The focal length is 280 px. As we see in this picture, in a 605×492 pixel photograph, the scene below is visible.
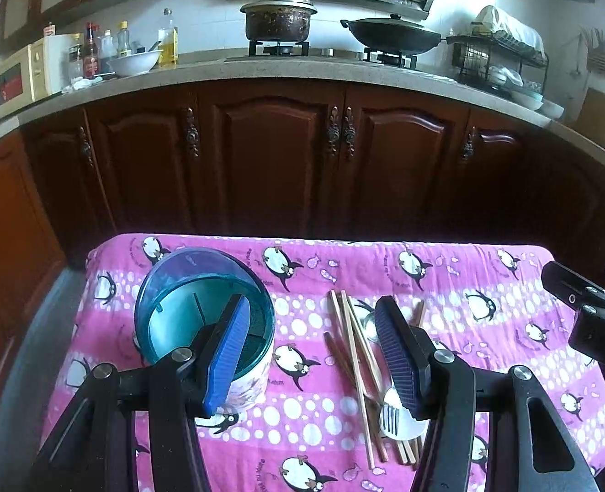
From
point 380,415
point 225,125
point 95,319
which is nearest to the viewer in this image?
point 380,415

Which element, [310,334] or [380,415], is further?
[310,334]

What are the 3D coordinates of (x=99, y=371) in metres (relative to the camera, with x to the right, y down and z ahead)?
(-0.065, 0.041, 0.066)

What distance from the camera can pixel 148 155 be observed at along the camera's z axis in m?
0.737

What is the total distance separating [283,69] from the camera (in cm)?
60.0

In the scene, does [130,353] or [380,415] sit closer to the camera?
[380,415]

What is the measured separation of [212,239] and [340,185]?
0.533 meters

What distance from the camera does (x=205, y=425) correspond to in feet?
0.796

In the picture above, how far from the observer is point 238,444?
0.754 feet

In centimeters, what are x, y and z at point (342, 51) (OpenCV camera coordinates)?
(16.9, -84.3, 100.5)

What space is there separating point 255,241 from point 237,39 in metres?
1.068

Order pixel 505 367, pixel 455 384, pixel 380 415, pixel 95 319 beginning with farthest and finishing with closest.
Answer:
pixel 95 319
pixel 505 367
pixel 380 415
pixel 455 384

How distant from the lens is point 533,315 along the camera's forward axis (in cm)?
34.1

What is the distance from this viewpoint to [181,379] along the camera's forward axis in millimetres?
71

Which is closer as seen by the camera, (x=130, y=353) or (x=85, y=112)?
(x=130, y=353)

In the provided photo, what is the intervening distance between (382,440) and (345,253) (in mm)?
251

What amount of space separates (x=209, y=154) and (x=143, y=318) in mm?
650

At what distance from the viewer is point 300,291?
0.382 m

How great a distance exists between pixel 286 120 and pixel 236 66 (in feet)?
0.660

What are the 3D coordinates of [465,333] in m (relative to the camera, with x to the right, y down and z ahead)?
(0.231, 0.126, 0.339)

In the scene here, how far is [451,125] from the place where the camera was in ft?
2.336

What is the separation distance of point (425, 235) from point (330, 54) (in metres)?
0.702

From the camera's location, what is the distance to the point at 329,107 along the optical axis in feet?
2.249
